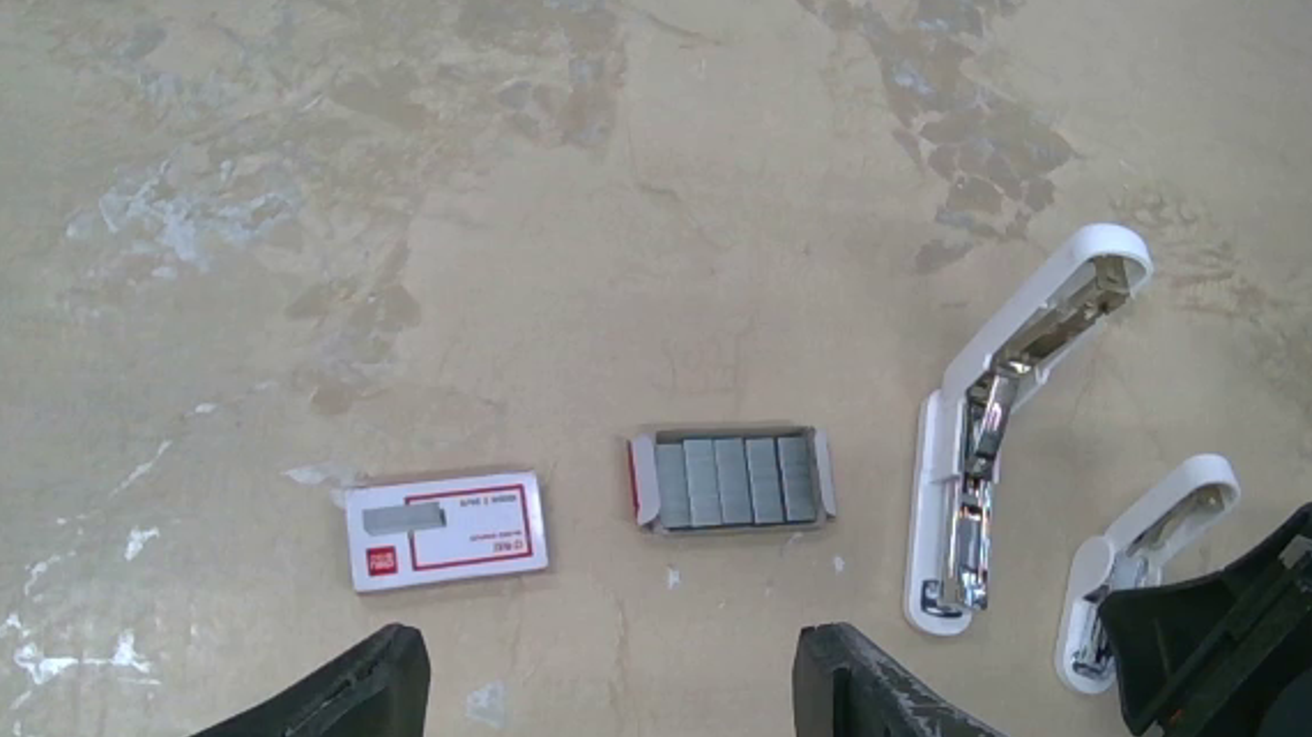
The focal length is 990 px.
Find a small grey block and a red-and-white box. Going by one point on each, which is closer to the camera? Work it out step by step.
Small grey block: pixel (792, 447), depth ≈ 40.6 cm
Red-and-white box: pixel (447, 528), depth ≈ 35.4 cm
Compare the depths: 35.4 < 40.6
Answer: red-and-white box
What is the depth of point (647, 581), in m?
0.387
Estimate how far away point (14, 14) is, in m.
0.362
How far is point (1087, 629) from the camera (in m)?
0.430
